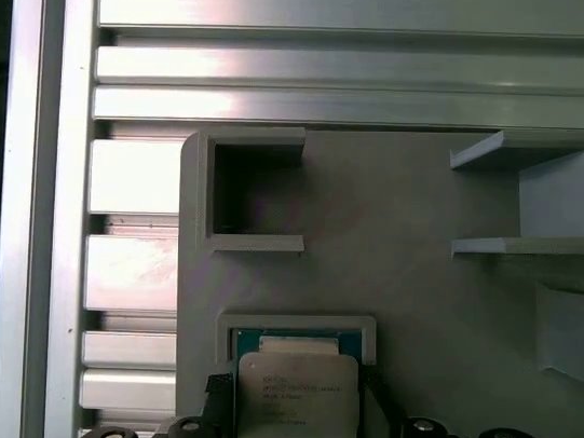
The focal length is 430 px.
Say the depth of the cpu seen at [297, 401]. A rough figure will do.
15 centimeters.
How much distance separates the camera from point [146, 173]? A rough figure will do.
Somewhere near 18 centimeters.
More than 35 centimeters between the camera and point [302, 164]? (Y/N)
N.
